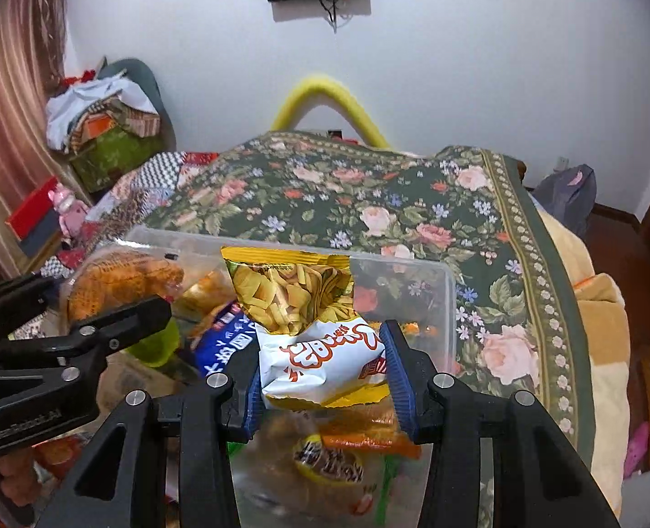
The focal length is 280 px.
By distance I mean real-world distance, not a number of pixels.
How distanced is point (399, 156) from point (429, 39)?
2.533 feet

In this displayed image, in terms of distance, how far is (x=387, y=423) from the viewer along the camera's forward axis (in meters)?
0.114

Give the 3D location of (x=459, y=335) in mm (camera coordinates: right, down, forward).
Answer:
(105, 56, 196)

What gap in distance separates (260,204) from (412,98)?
1.051m

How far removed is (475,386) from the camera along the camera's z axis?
16.4cm

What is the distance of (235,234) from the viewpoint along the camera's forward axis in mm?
287

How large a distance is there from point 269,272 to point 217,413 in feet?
0.163

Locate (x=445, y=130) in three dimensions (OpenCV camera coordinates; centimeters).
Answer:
(54.6, -60.5, 108.3)

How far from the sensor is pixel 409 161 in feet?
1.571

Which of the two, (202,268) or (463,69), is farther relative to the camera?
(463,69)

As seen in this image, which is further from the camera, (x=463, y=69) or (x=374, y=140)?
(x=374, y=140)

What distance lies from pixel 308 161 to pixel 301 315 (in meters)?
0.437

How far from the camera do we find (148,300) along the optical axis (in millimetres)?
107

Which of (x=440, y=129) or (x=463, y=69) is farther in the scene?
(x=440, y=129)

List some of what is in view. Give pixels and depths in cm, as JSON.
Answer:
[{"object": "bin", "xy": [445, 286], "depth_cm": 14.2}, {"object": "blue packet", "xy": [222, 345], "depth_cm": 14.7}]

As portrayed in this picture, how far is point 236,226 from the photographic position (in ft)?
0.967

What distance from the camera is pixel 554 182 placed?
90.5cm

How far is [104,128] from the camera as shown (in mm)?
936
